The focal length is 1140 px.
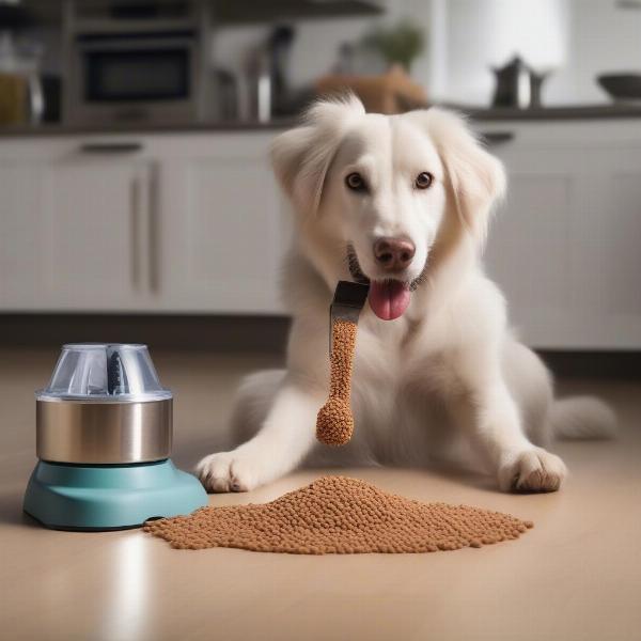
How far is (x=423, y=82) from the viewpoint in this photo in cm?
571

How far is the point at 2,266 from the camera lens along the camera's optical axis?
5445 mm

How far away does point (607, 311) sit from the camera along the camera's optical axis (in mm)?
4543

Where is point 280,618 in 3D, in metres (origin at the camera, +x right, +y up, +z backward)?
(-0.05, -0.34, -1.31)

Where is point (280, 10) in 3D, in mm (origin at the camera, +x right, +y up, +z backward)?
(-210, 1625, -5953)

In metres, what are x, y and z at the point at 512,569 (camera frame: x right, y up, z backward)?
(0.26, -0.34, -1.54)

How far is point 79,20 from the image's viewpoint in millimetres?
5754

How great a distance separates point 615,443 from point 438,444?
0.58 metres

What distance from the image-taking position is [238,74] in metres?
5.94

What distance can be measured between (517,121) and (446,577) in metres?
3.44

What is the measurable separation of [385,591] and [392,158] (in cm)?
96

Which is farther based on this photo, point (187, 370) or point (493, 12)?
point (493, 12)

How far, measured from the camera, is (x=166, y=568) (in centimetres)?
153

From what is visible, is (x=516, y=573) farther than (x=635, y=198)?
No

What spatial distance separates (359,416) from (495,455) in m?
0.30

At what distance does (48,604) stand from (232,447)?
121 cm

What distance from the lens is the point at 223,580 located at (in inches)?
58.0

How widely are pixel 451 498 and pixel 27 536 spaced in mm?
746

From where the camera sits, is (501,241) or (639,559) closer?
(639,559)

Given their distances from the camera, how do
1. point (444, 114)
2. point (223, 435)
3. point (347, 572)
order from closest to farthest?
point (347, 572) < point (444, 114) < point (223, 435)

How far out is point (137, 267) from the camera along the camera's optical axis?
5.26m

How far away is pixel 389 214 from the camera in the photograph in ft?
6.71

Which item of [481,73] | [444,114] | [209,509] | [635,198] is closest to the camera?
[209,509]
